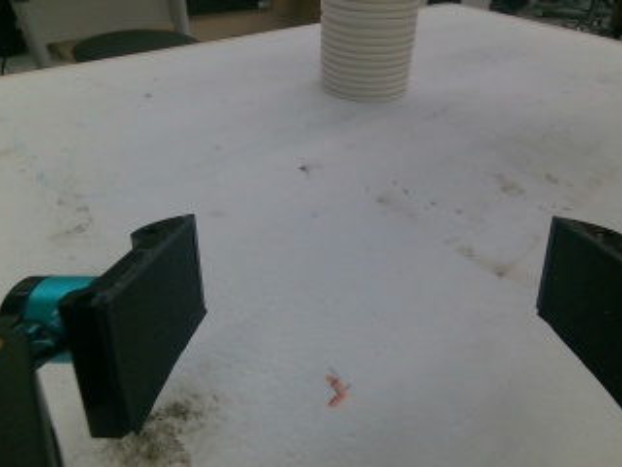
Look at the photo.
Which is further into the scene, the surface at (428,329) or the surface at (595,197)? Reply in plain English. Between the surface at (428,329) and the surface at (595,197), the object deeper in the scene is the surface at (595,197).
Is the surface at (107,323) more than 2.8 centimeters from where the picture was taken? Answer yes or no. Yes
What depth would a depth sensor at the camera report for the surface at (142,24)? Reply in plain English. The surface at (142,24) is at a depth of 130.2 centimeters.
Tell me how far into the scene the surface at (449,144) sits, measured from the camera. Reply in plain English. Looking through the camera, the surface at (449,144) is about 27.3 centimeters away.
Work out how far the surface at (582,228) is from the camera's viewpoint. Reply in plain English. Looking through the camera, the surface at (582,228) is about 8.9 centimeters away.
